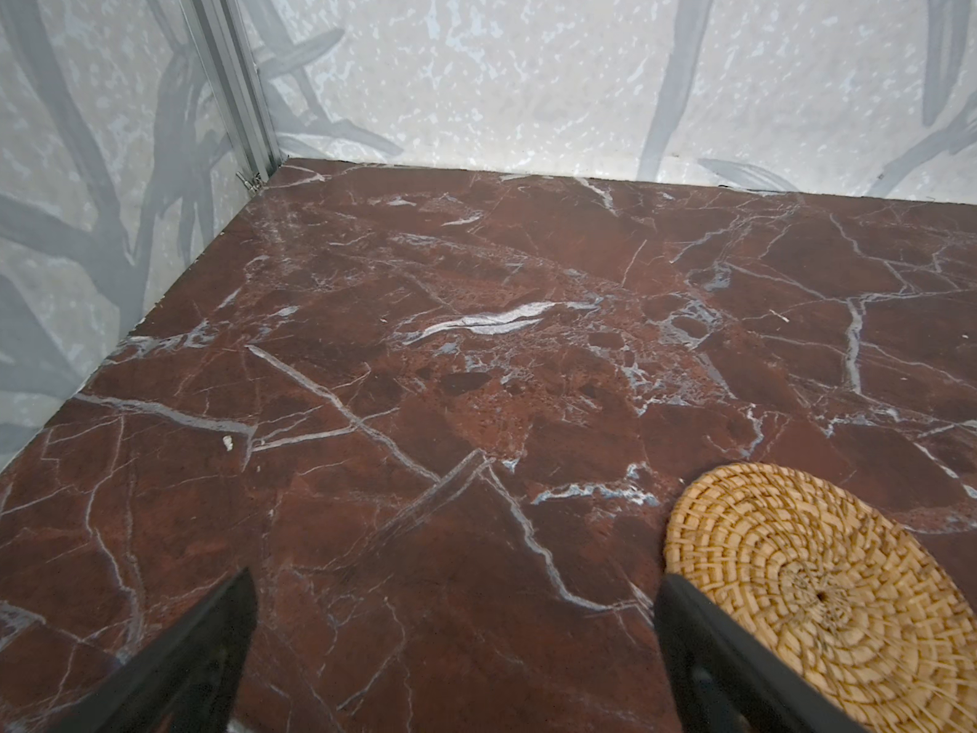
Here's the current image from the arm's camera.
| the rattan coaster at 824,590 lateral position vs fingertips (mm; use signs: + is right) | 141 |
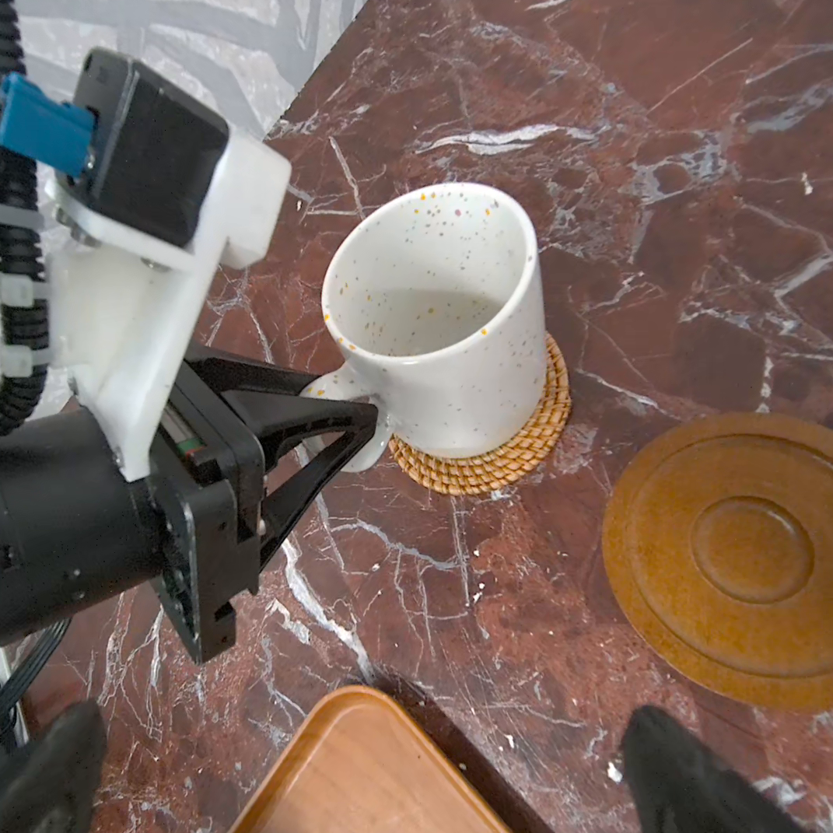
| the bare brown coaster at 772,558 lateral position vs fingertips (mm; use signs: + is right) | 170 |
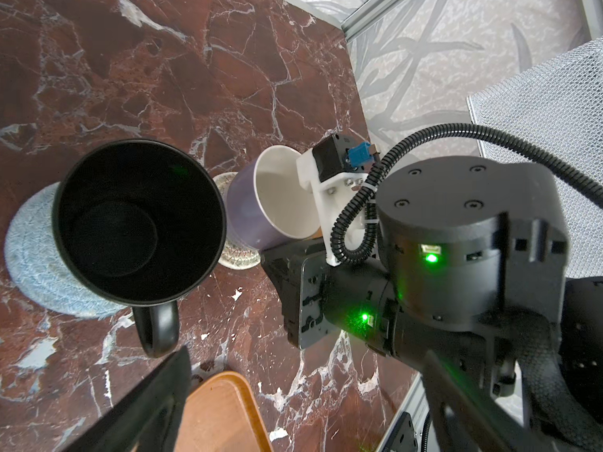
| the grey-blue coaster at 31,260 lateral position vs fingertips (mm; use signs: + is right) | -191 |
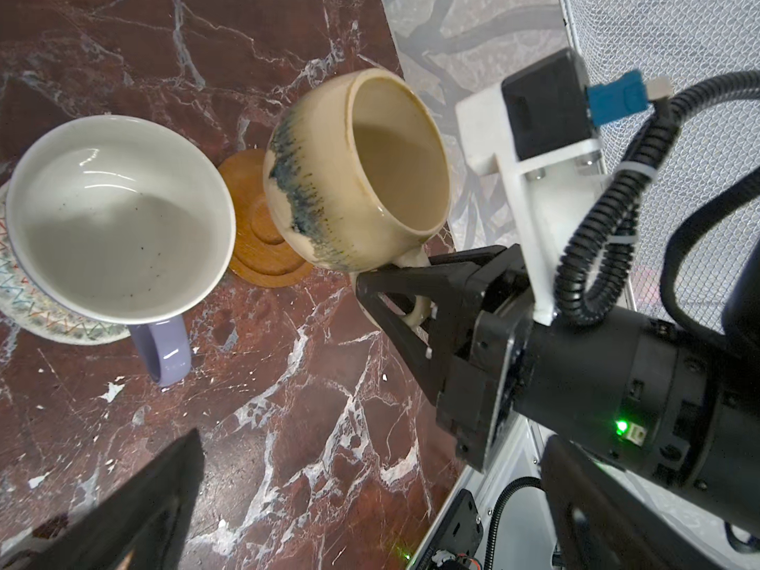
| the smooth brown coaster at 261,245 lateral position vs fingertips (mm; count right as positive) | -86 |
